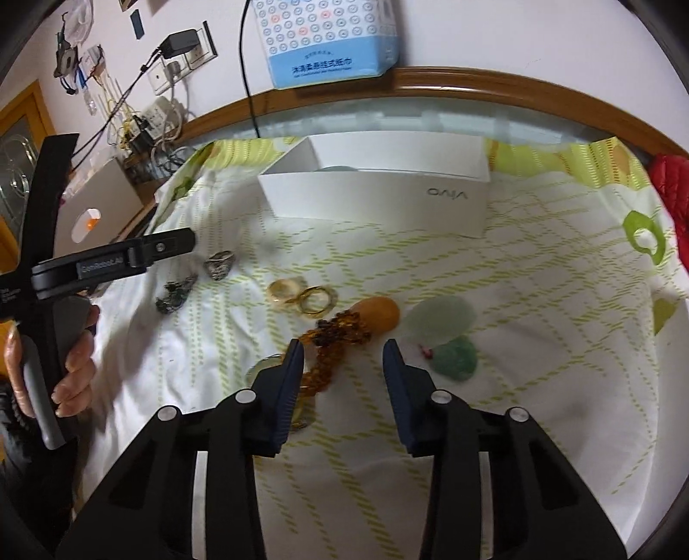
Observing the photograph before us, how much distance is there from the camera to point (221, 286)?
0.20 metres

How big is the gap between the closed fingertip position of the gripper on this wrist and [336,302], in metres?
0.04

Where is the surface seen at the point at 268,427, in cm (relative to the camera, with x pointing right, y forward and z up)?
(-2.1, 6.4, -4.1)

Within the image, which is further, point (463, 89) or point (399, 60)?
point (399, 60)

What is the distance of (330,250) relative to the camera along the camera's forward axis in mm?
191

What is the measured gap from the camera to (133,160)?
589mm

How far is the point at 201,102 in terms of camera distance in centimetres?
41.1

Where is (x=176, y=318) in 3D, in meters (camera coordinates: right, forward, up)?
(-0.135, 0.184, -0.030)

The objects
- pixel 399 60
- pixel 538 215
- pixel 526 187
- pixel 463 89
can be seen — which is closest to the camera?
pixel 538 215

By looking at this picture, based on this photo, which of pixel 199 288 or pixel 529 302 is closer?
pixel 529 302

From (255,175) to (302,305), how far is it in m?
0.24

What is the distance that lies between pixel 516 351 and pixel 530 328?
0.02 metres

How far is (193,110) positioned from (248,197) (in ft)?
1.31

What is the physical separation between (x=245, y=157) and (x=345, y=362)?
379 mm

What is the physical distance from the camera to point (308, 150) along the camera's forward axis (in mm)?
264

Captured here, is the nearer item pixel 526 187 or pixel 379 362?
pixel 379 362

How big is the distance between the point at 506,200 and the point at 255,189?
0.887 feet

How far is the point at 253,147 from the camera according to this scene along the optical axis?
370 millimetres

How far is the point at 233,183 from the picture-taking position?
1.047 feet

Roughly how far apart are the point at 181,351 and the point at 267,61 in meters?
0.34

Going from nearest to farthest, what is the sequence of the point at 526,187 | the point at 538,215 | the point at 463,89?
the point at 538,215, the point at 526,187, the point at 463,89

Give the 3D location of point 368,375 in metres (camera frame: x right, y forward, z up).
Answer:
(0.013, 0.126, -0.047)

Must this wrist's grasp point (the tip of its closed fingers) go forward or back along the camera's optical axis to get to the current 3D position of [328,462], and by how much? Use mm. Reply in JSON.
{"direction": "back", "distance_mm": 28}

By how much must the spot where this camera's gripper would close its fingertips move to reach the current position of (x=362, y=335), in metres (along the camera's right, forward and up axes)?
(0.009, 0.005, 0.009)

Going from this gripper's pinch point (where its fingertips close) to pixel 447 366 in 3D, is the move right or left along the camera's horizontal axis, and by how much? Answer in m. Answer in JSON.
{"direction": "right", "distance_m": 0.051}

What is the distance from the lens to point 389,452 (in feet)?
0.32

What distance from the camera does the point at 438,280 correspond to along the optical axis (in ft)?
0.51
